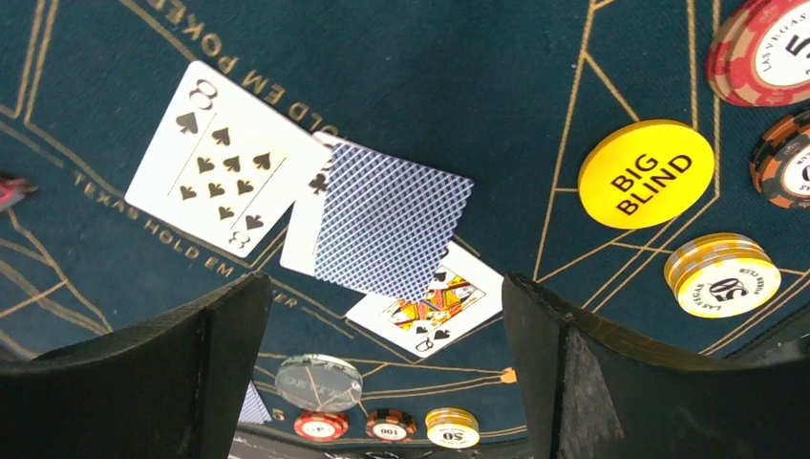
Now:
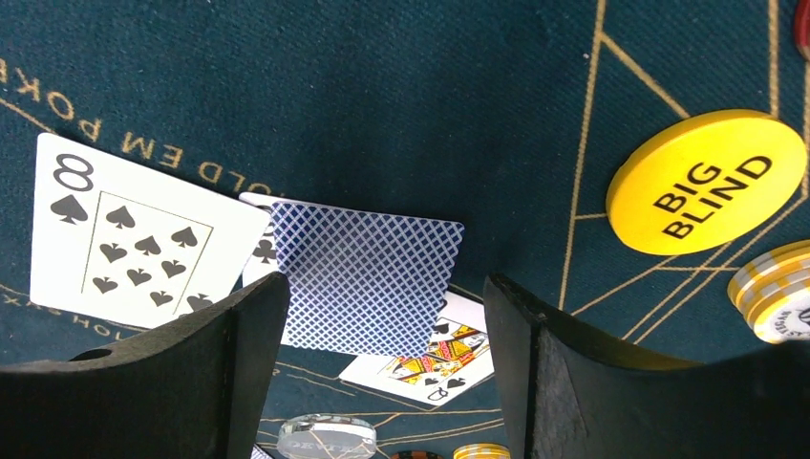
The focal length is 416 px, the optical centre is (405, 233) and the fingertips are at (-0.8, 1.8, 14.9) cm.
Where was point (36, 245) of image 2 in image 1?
[150, 150]
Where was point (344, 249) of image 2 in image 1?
[379, 190]
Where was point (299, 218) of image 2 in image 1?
[352, 159]
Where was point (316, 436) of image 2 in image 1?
[311, 375]
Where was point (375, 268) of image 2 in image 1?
[399, 211]
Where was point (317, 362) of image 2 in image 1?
[331, 298]
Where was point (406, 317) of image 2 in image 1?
[414, 261]
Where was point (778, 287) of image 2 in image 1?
[696, 263]
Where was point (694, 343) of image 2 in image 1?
[638, 320]
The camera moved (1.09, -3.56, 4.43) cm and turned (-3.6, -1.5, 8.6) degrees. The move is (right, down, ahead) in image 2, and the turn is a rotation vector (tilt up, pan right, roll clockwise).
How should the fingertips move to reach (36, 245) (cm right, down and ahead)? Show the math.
Same point in image 1: (150, 150)
Lens distortion: small
Corrected for the turn = (150, 150) rotated by (3.6, 1.5, -8.6) degrees = (151, 162)
Parallax in x = 151 - 36 = 115 px
Pixels from centre = 151 - 405 = -254 px
Depth = (focal length * move right - pixels from centre * move ahead) / parallax = (416 * 1.09 - (-254) * 4.43) / 115 = (453.44 - (-1125.22)) / 115 = 1578.66 / 115 = 13.7 cm
Right of the camera = (x - centre x) * depth / focal length = (36 - 405) * 13.7 / 416 = -12.2 cm
Down from the camera = (y - centre y) * depth / focal length = (245 - 233) * 13.7 / 416 = 0.4 cm
From the fingertips = (right, down, depth) - fingertips = (-12.2, 0.4, 13.7) - (-0.8, 1.8, 14.9) = (-11.4, -1.4, -1.2) cm
If I closed now, would that point be between the fingertips? no
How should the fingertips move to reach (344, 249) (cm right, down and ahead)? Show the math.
Same point in image 1: (379, 190)
Lens distortion: small
Corrected for the turn = (379, 190) rotated by (3.6, 1.5, -8.6) degrees = (382, 167)
Parallax in y = 167 - 249 = -82 px
Pixels from centre = 167 - 233 = -66 px
Depth = (focal length * move down - pixels from centre * move ahead) / parallax = (416 * (-3.56) - (-66) * 4.43) / (-82) = (-1480.96 - (-292.38)) / (-82) = -1188.58 / (-82) = 14.5 cm
Right of the camera = (x - centre x) * depth / focal length = (344 - 405) * 14.5 / 416 = -2.1 cm
Down from the camera = (y - centre y) * depth / focal length = (249 - 233) * 14.5 / 416 = 0.6 cm
From the fingertips = (right, down, depth) - fingertips = (-2.1, 0.6, 14.5) - (-0.8, 1.8, 14.9) = (-1.3, -1.2, -0.4) cm
If I closed now, would that point be between the fingertips? maybe
